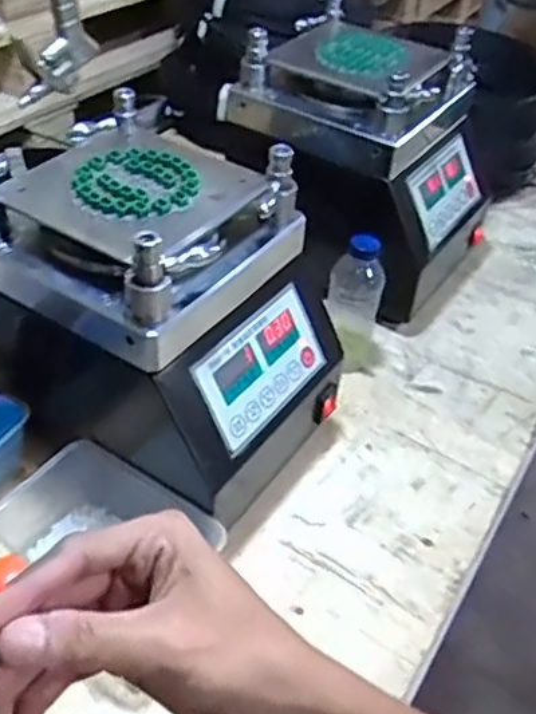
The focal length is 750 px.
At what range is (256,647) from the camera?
1.030 feet

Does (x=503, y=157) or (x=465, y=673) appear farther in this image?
(x=465, y=673)

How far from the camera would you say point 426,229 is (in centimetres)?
87.6

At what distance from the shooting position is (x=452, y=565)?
0.695 meters

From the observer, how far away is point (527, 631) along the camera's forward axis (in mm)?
1548

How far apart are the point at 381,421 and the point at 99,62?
818 mm

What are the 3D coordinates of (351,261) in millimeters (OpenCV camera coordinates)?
(88, -101, 799)

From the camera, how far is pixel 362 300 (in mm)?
841

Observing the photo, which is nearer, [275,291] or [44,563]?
[44,563]

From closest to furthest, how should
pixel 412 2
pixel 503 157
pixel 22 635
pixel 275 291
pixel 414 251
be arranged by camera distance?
pixel 22 635 → pixel 275 291 → pixel 414 251 → pixel 503 157 → pixel 412 2

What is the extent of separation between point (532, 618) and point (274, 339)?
1.182m

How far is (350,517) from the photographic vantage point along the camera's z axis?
726mm

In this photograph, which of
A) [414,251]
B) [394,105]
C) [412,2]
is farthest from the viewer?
[412,2]

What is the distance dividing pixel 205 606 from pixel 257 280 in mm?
381

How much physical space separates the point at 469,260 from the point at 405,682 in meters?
0.594

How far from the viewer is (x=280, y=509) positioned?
732 mm

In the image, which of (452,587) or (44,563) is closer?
(44,563)

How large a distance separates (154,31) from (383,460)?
34.98 inches

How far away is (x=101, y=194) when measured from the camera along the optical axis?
59.5 centimetres

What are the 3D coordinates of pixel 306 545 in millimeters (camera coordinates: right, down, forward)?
(35, 174, 701)

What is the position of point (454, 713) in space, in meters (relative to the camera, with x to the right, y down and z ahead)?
(0.358, 0.684, 1.471)

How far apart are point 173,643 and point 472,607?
4.491 feet

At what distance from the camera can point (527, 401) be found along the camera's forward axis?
0.878m
